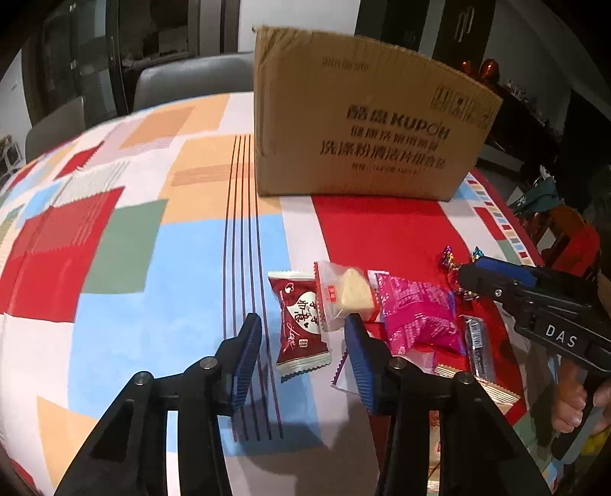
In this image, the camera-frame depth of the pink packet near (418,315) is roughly 12.7 centimetres.
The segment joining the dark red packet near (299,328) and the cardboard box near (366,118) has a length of 15.9 centimetres.
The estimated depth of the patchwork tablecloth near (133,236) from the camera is 17.3 centimetres.
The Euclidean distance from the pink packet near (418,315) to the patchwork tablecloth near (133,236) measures 23.5 centimetres.
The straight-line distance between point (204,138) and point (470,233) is 37.2 centimetres.
